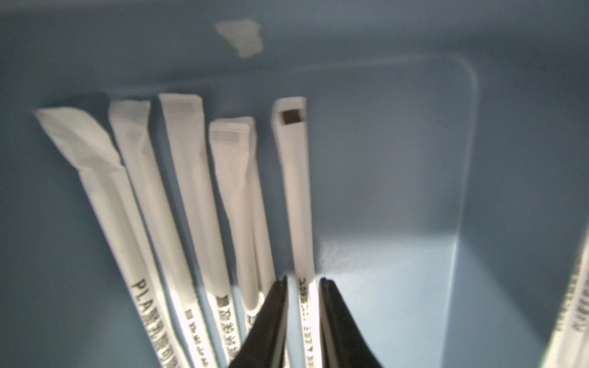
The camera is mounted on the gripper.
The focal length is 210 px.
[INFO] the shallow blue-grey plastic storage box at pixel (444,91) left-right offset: 6 cm right
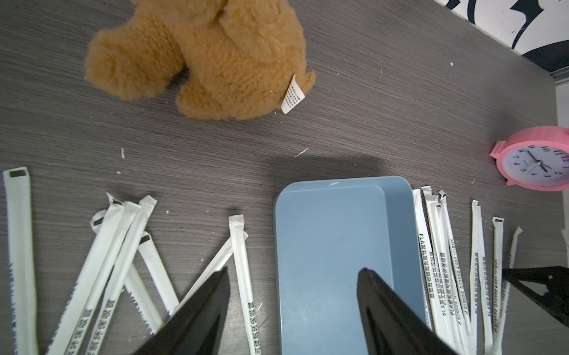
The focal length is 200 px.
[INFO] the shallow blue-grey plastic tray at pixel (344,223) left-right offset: 7 cm right
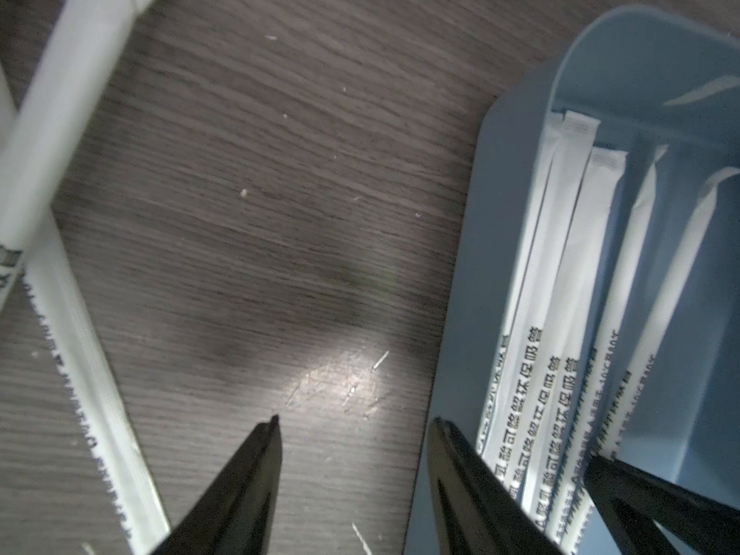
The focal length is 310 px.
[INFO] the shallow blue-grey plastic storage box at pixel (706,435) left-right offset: 20 cm right
